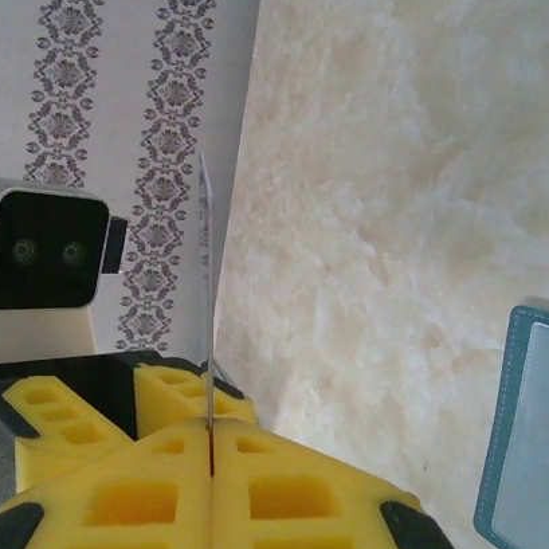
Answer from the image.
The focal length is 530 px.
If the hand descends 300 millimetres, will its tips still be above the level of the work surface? No
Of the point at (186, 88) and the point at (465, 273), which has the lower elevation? The point at (465, 273)
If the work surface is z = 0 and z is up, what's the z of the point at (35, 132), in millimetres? 228 millimetres
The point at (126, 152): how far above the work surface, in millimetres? 120 millimetres
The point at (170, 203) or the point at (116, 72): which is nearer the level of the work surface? The point at (170, 203)
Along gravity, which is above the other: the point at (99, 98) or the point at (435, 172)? The point at (99, 98)
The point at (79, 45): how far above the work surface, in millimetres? 189 millimetres
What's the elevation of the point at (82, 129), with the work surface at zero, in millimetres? 175 millimetres
